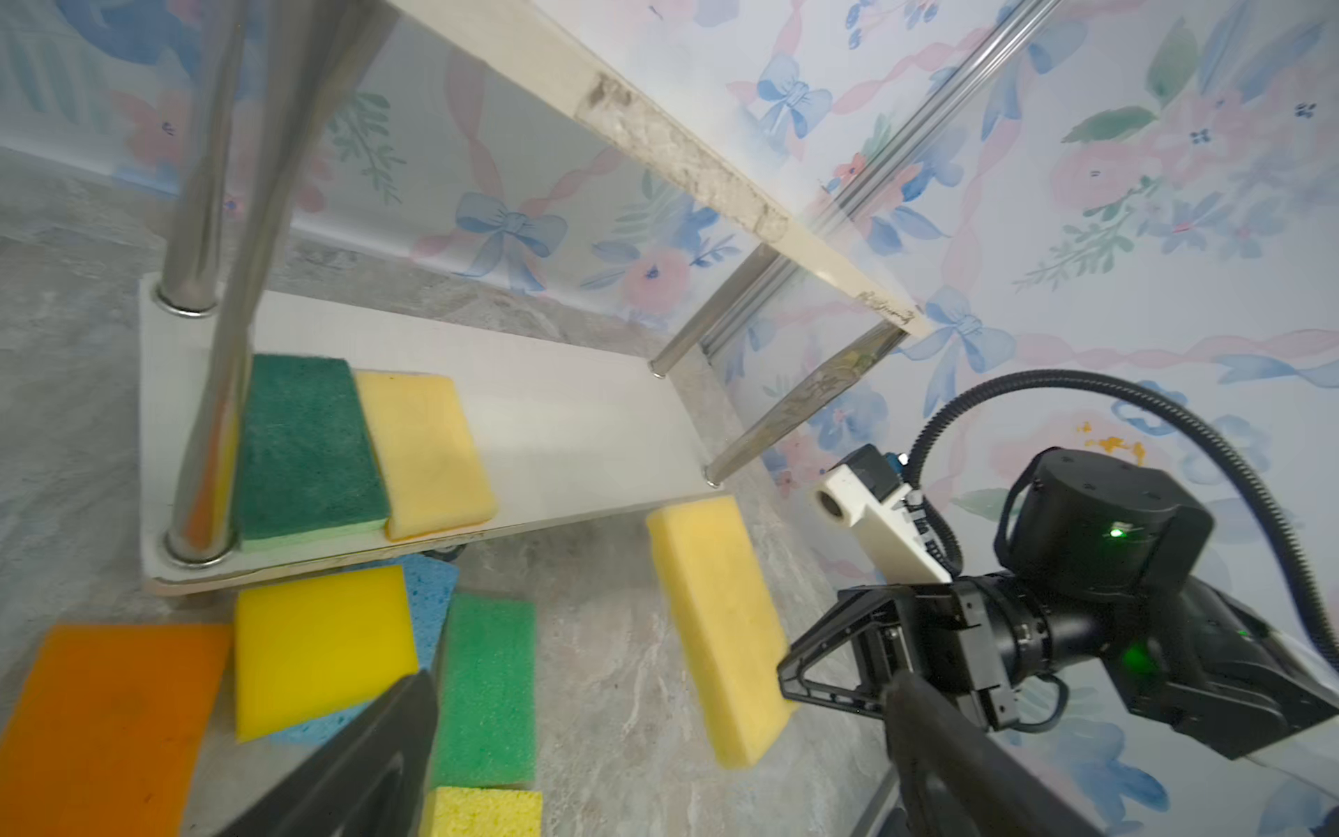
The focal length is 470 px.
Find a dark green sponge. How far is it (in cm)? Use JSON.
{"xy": [309, 480], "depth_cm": 27.0}
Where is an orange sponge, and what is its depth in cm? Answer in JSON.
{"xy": [104, 734], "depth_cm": 21.7}
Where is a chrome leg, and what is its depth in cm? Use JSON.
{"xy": [328, 36], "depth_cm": 10.1}
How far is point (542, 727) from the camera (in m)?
0.361
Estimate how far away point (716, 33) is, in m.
0.525
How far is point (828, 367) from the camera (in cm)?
48.5
